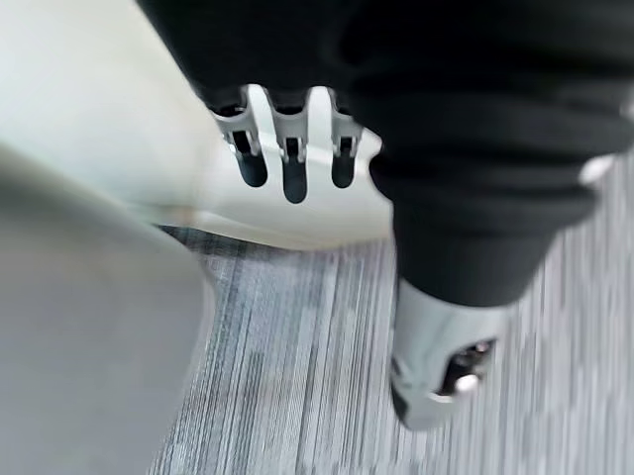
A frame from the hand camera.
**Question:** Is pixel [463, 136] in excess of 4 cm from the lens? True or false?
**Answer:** True

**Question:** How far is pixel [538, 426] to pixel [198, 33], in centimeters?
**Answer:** 129.2 cm

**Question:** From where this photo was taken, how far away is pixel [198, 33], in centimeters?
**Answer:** 6.6 cm

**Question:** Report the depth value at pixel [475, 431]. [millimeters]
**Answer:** 822 mm

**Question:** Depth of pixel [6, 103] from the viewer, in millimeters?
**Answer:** 198 mm

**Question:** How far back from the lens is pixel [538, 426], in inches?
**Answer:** 37.7 in

